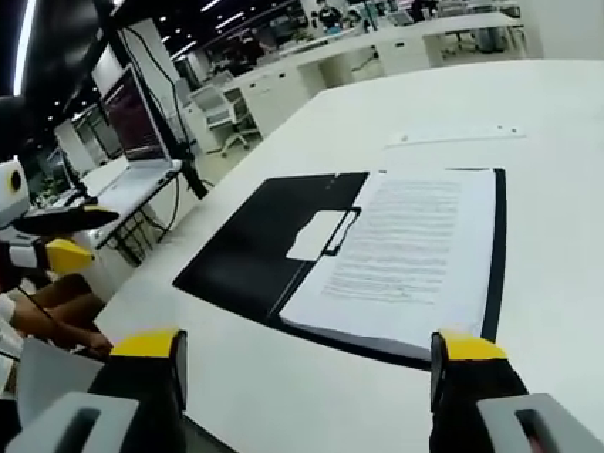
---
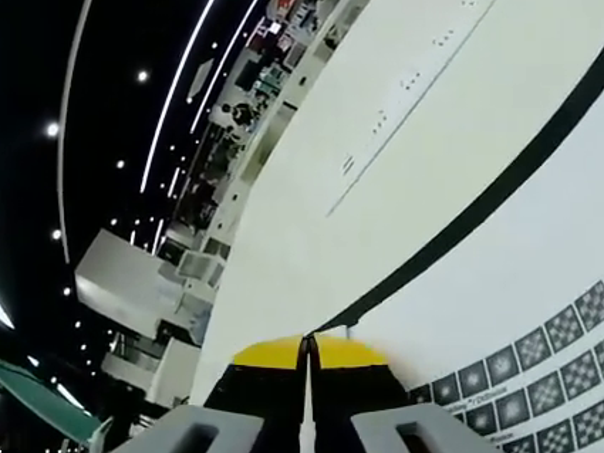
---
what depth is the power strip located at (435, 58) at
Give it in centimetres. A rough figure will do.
16 cm

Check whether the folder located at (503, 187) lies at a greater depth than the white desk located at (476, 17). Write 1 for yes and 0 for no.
0

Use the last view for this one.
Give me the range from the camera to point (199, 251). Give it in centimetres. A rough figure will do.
303 cm

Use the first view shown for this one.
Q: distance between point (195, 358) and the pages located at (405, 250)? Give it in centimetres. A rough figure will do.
29 cm

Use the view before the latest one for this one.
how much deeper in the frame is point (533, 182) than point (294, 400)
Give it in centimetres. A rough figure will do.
7 cm

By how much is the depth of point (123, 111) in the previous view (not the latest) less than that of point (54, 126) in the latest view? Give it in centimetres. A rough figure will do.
145 cm

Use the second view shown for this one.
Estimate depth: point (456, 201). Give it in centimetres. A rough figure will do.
11 cm

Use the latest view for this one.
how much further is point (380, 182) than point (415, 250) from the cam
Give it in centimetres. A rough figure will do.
6 cm

